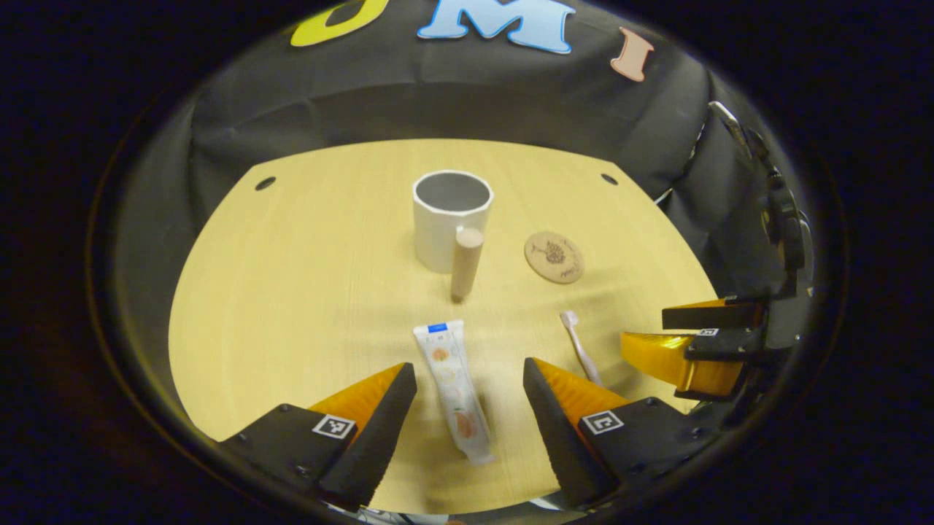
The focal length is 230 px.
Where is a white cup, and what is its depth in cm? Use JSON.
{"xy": [452, 195], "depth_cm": 23.2}
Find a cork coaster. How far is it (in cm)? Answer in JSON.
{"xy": [552, 254], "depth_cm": 27.9}
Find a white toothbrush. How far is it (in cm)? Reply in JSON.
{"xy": [569, 318], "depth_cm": 21.8}
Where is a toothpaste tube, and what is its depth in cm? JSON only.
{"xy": [439, 337], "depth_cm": 18.4}
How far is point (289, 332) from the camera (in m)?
0.171
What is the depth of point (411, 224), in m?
0.281
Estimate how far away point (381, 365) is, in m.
0.172
